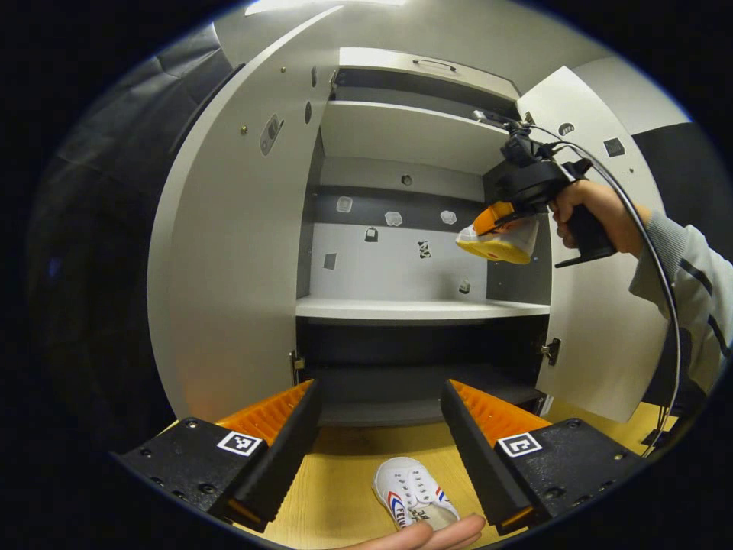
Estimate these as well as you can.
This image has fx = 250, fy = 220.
<question>Find which of the point at [211, 223] and the point at [455, 199] lies farther from the camera.</question>
<answer>the point at [455, 199]</answer>
<question>Can you tell how far the point at [456, 341] is from the camera? Round it.</question>
<answer>roughly 0.56 meters</answer>
<question>Please report the distance between the lens and the point at [446, 288]. Round it.</question>
<answer>roughly 0.61 meters</answer>
<question>Does the point at [369, 130] or the point at [304, 396] sit farther from the camera?</question>
<answer>the point at [369, 130]</answer>
